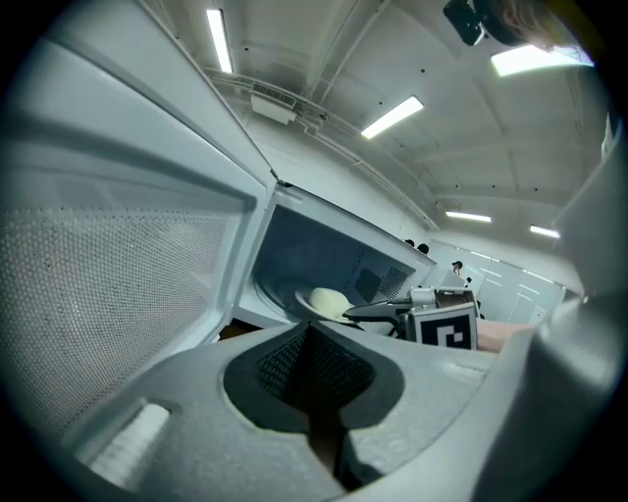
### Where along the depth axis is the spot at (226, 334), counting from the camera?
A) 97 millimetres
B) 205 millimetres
B) 205 millimetres

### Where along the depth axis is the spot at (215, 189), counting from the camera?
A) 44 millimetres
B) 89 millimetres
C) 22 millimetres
B) 89 millimetres

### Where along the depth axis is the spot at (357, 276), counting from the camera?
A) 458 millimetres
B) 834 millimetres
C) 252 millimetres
A) 458 millimetres

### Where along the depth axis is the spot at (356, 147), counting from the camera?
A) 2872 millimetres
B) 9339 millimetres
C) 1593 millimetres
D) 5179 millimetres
A) 2872 millimetres

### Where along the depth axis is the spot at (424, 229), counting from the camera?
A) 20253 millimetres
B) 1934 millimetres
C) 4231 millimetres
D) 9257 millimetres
C) 4231 millimetres

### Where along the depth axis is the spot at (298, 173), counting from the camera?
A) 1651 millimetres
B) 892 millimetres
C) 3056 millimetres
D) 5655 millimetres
C) 3056 millimetres

